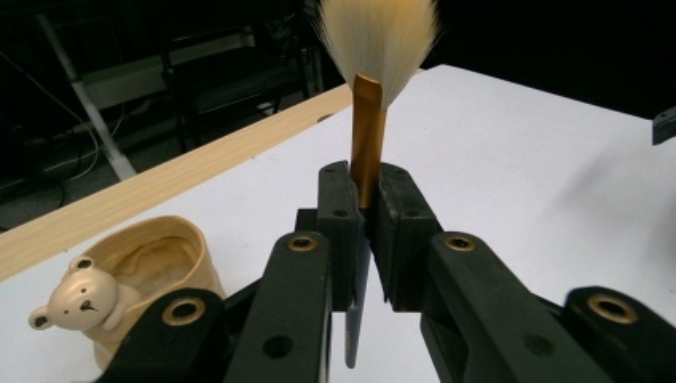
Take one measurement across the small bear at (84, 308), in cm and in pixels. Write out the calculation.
Physical size ~ 3.1 cm
Edge pixels: (57, 288), (112, 329)
Size in pixels = sqrt((112 - 57)**2 + (329 - 288)**2) = 69 px
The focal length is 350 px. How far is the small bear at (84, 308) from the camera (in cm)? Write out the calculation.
Distance = focal length * physical size / size in pixels = 350 * 3.1 / 69 = 15.7 cm
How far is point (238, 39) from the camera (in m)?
1.568
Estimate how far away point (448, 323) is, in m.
0.074
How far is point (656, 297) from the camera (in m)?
0.254
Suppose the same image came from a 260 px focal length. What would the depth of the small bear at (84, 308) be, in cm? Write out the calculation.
Distance = focal length * physical size / size in pixels = 260 * 3.1 / 69 = 11.7 cm
